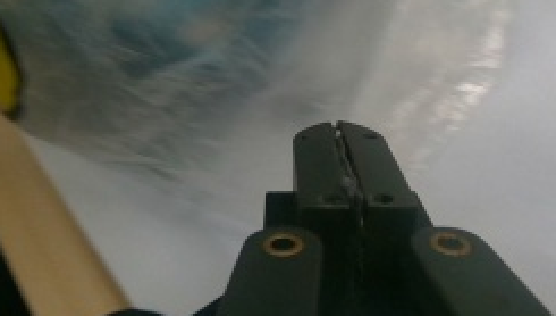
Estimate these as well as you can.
Please report the distance between the lens and point column 87, row 158. Report lengths in mm.
Answer:
214 mm or so.
point column 182, row 185 or point column 273, row 285 nearer to camera
Answer:
Should be point column 273, row 285.
Point column 273, row 285 from point column 7, row 210, distance in mm?
Answer:
Roughly 183 mm.
What's the camera depth reading for point column 473, row 82 in mm?
Answer:
Estimated at 201 mm.
Quick one: depth of point column 60, row 212 in mm?
Answer:
Depth: 203 mm.
How far back from the lens is point column 166, row 158 in mm?
Answer:
The camera is 200 mm from point column 166, row 158.
I'm wondering how far point column 60, row 212 is from point column 182, row 185. Report lengths in mm.
Answer:
Roughly 52 mm.
distance camera point column 7, row 210
Report lengths in mm.
Answer:
That's 209 mm.
